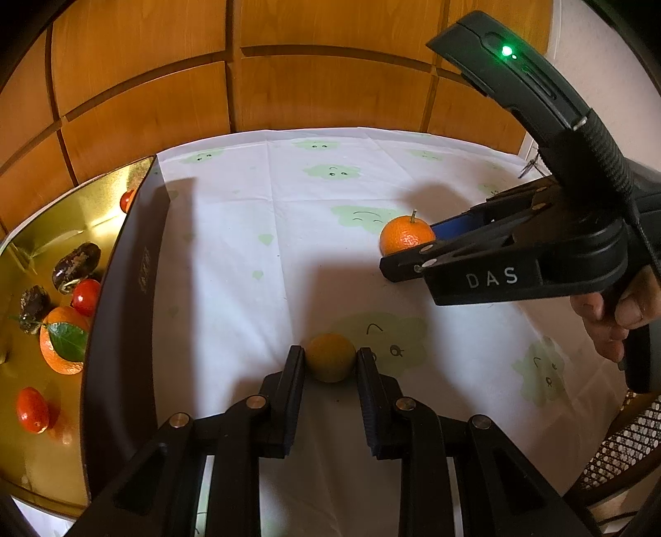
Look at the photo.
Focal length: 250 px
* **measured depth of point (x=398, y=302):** 0.16 m
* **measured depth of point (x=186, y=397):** 0.10 m
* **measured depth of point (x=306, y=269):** 0.17 m
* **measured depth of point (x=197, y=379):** 0.11 m
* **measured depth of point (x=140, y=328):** 0.11 m
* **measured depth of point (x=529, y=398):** 0.11 m
